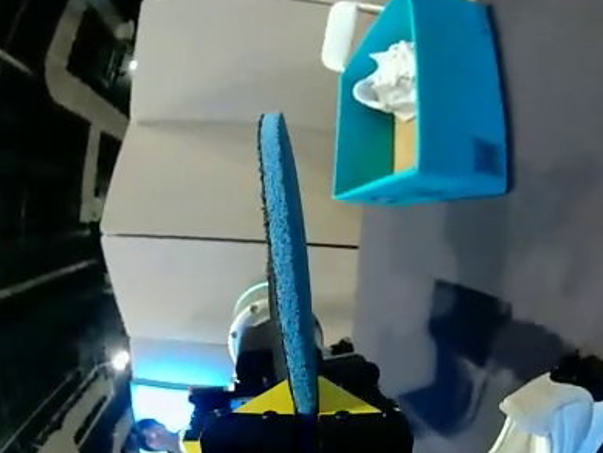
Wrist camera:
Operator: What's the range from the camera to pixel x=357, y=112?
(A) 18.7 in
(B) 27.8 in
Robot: (B) 27.8 in
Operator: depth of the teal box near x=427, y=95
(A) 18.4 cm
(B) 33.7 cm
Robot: (B) 33.7 cm
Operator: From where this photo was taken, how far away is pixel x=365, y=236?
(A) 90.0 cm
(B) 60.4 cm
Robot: (A) 90.0 cm
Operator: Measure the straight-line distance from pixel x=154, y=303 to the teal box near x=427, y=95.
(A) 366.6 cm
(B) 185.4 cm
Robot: (B) 185.4 cm
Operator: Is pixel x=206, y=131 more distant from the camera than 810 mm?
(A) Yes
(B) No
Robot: (A) Yes
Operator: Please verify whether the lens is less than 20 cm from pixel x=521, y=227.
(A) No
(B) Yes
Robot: (A) No
